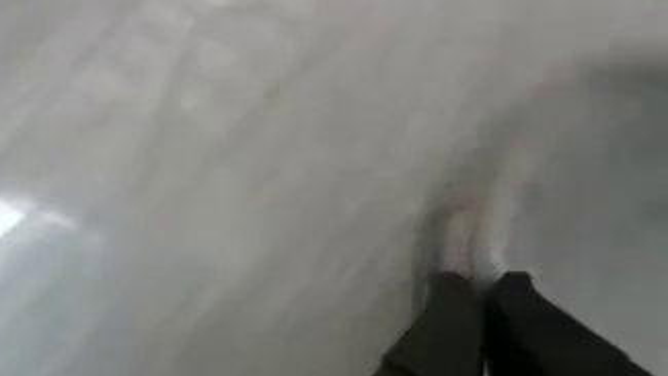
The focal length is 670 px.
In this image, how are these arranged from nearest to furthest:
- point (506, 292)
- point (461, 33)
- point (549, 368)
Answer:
point (549, 368) → point (506, 292) → point (461, 33)

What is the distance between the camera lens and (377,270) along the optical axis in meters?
0.114

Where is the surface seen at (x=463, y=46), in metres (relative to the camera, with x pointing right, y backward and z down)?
(0.024, -0.120, -0.026)

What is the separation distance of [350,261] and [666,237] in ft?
0.244

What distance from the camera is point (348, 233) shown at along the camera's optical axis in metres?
0.112

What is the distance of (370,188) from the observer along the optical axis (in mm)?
114

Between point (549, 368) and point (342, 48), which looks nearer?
point (549, 368)

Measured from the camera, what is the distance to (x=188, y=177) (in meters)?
0.106

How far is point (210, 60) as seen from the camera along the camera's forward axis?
10.8cm

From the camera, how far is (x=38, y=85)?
102 mm

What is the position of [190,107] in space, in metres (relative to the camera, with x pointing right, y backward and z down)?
(-0.022, -0.107, -0.012)

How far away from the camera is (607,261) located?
5.26 inches

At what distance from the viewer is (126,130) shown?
0.104 m

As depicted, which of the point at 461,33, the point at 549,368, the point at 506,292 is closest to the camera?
the point at 549,368

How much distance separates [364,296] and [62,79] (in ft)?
0.188

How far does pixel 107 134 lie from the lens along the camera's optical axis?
0.340ft

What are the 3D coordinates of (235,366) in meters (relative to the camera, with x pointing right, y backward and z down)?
(-0.015, -0.107, 0.028)

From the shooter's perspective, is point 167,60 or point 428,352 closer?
point 428,352

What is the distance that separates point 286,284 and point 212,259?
1.2 centimetres

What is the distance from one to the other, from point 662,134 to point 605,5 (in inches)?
1.24

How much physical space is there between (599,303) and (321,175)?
6.6 centimetres

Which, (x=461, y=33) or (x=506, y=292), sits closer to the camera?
(x=506, y=292)
